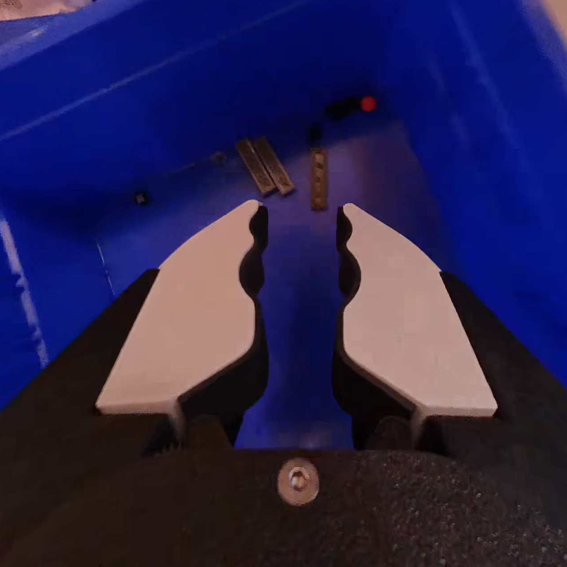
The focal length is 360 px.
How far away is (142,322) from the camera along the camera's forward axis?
8.1cm

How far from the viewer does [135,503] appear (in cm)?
5.2

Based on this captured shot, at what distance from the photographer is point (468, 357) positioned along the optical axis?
7.2 centimetres

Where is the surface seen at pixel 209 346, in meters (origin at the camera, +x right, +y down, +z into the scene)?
(-0.014, 0.012, 0.076)

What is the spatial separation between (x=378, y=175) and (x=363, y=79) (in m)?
0.049

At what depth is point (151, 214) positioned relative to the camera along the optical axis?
0.670 feet

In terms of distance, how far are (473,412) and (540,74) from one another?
0.087m

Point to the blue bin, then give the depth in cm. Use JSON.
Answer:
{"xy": [479, 158], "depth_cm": 12.4}

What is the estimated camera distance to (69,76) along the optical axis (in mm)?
115

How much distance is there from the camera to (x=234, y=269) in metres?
0.094

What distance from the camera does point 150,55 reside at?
11.5cm

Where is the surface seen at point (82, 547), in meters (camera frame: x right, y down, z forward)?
(-0.023, 0.030, 0.049)

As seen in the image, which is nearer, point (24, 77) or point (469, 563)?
point (469, 563)

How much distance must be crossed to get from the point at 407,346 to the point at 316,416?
0.137 meters

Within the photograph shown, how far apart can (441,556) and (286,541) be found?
0.019 m

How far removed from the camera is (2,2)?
0.182m
